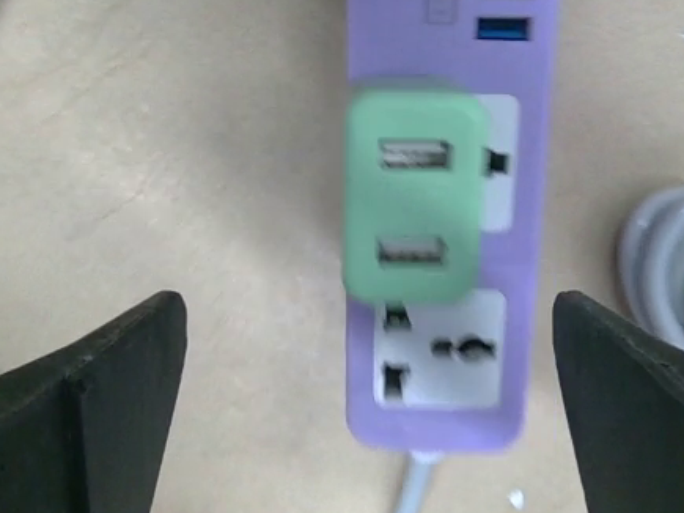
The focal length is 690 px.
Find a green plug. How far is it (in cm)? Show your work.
Position in the image: (415, 194)
Edges: (417, 88), (417, 302)
Size in pixels = 302 - 88 = 214 px
True size ≈ 4.1 cm
Depth = focal length × true size / size in pixels = 690 × 4.1 / 214 = 13.2 cm
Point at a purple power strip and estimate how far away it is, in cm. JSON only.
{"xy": [437, 21], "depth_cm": 15.6}
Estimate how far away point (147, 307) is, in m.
0.130
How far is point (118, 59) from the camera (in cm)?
19.3
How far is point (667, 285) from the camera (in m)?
0.182
